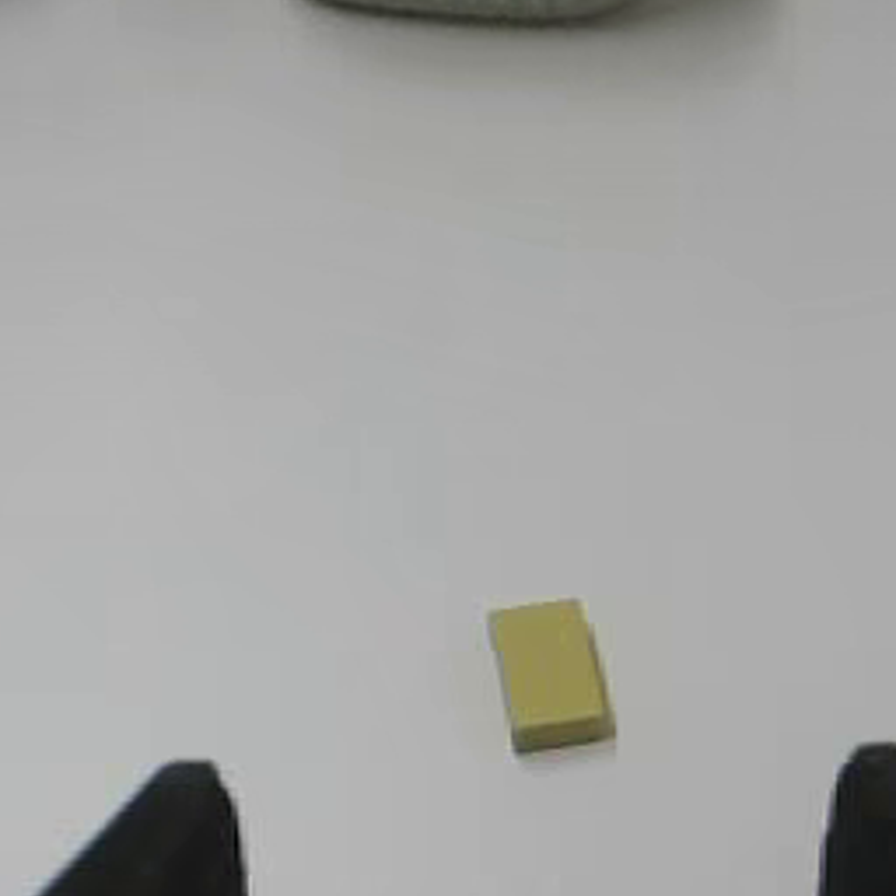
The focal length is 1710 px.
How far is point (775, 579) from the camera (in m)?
0.401
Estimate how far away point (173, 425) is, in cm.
43.0
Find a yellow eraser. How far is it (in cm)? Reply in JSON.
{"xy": [547, 656], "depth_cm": 37.6}
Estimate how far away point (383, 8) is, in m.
0.528
